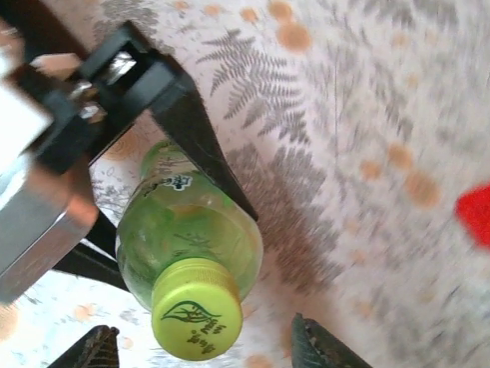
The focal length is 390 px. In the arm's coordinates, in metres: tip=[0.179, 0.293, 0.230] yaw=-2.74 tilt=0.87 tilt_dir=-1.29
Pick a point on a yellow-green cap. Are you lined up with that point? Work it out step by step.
Yellow-green cap: pixel (197, 311)
Going straight down, the gripper lands at: (192, 346)
Gap right in the picture ≈ 0.001 m
Gap up in the picture ≈ 0.009 m
Picture right, in the arm's axes = (cos(yaw), sin(yaw)) = (cos(-2.74), sin(-2.74)) = (-0.920, -0.391)
Picture up, in the arm's axes = (-sin(yaw), cos(yaw)) = (0.391, -0.920)
Move = gap right × picture right + gap up × picture up = 0.001 × (-0.920, -0.391) + 0.009 × (0.391, -0.920) = (0.003, -0.009) m
Target = tip + move = (0.179, 0.293) + (0.003, -0.009) = (0.182, 0.284) m
Distance to move = √(0.003² + (-0.009)²) = 0.009 m
Lined up (within 0.02 m)? 0.009 < 0.02, so yes
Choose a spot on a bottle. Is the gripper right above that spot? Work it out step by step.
Bottle: pixel (190, 250)
Going straight down, the gripper lands at: (192, 346)
Gap right in the picture ≈ 0.001 m
Gap up in the picture ≈ 0.035 m
Picture right, in the arm's axes = (cos(yaw), sin(yaw)) = (cos(-2.74), sin(-2.74)) = (-0.920, -0.391)
Picture up, in the arm's axes = (-sin(yaw), cos(yaw)) = (0.391, -0.920)
Move = gap right × picture right + gap up × picture up = 0.001 × (-0.920, -0.391) + 0.035 × (0.391, -0.920) = (0.013, -0.033) m
Target = tip + move = (0.179, 0.293) + (0.013, -0.033) = (0.192, 0.260) m
Distance to move = √(0.013² + (-0.033)²) = 0.035 m
Lined up (within 0.02 m)? 0.035 ≥ 0.02, so no
